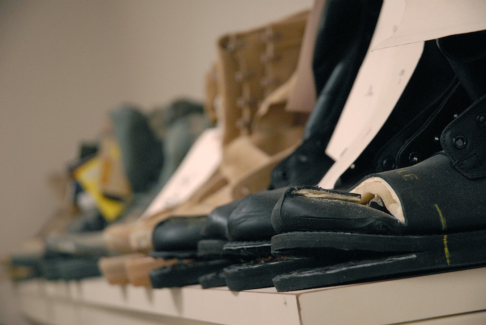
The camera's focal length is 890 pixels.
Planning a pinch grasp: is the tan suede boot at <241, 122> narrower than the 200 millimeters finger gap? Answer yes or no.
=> Yes.
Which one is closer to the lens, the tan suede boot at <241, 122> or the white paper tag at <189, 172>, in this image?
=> The tan suede boot.
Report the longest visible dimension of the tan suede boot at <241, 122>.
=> Approx. 300 millimeters.
